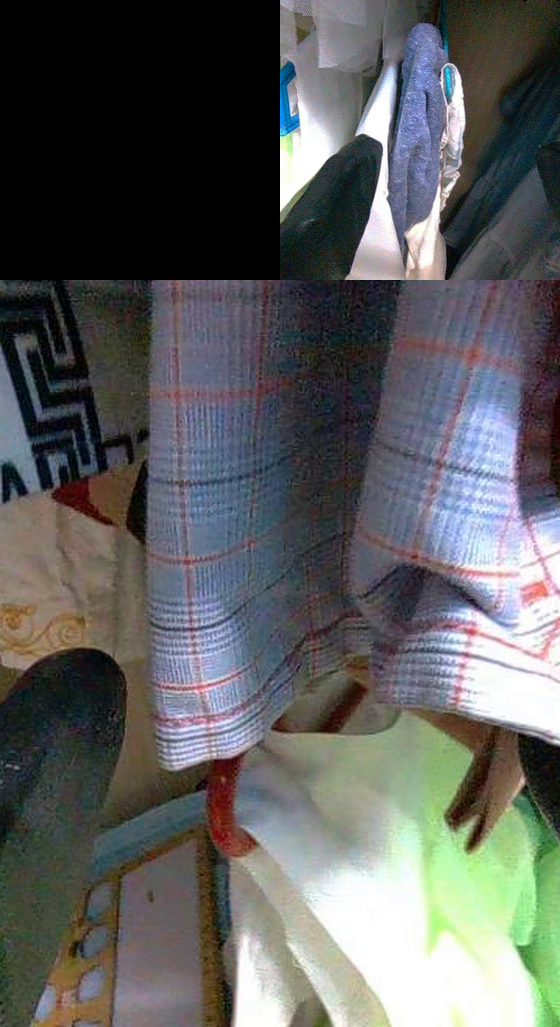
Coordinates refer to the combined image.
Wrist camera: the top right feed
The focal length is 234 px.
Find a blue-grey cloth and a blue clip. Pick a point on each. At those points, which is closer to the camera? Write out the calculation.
Blue-grey cloth: pixel (420, 105), depth ~ 13.1 cm
Blue clip: pixel (283, 99), depth ~ 16.9 cm
Depths: 13.1 < 16.9
Answer: blue-grey cloth
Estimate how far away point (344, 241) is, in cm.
6.9
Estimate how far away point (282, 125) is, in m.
0.176
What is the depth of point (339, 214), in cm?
6.5
